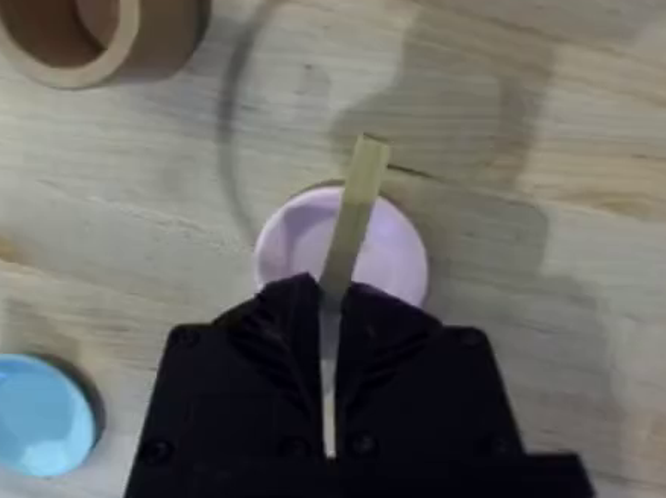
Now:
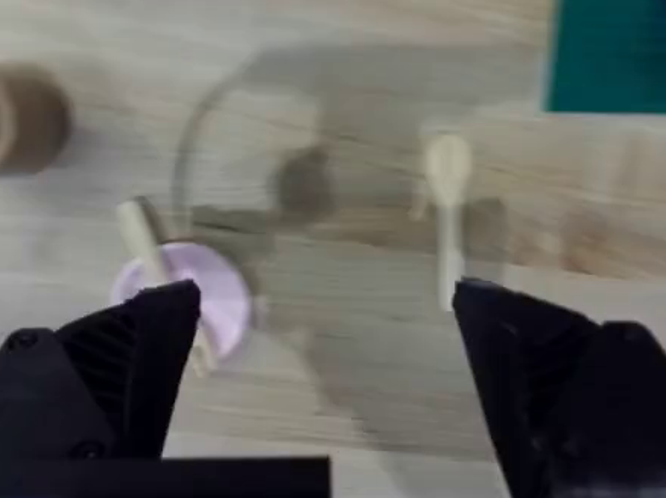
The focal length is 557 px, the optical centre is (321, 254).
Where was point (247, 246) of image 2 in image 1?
[430, 198]
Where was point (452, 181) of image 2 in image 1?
out of view
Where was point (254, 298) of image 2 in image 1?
[434, 269]
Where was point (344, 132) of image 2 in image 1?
[601, 41]
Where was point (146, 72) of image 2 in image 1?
out of view
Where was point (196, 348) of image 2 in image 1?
hidden
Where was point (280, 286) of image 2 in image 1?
[466, 255]
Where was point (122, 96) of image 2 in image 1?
out of view
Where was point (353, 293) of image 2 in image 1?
[567, 275]
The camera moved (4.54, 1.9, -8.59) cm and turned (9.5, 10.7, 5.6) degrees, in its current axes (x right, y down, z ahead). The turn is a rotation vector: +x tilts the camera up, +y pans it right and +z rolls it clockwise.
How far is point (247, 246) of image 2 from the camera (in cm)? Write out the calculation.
In image 1: (430, 198)
Lens distortion: small
Without the rotation = (430, 198) rotated by (-9.5, -10.7, -5.6) degrees = (323, 286)
Disparity in x = 323 - 247 = 76 px
Pixels from centre = 323 - 321 = 2 px
Depth = (focal length * move right - pixels from centre * move ahead) / disparity = (557 * 4.54 - 2 * (-8.59)) / 76 = (2528.78 - (-17.18)) / 76 = 2545.96 / 76 = 33.5 cm
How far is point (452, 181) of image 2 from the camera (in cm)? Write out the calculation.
In image 1: out of view, so can't triangulate
Depth ~ 33.4 cm
